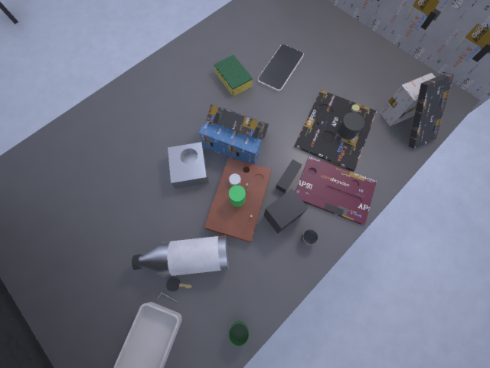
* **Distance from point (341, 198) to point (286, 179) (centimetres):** 13.7
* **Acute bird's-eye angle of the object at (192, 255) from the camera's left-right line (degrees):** 6
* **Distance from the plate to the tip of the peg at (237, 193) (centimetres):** 4.5
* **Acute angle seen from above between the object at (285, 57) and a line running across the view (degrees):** 60
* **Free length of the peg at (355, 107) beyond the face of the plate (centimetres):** 0.7
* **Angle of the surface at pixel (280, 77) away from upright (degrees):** 90
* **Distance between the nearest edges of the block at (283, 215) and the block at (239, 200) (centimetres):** 1.0
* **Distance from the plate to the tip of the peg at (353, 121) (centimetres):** 4.3
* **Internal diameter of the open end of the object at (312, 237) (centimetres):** 3.1
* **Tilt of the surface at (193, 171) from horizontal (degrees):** 0
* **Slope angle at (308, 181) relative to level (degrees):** 0
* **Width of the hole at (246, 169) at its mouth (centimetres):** 1.6
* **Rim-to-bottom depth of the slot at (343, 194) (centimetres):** 0.3
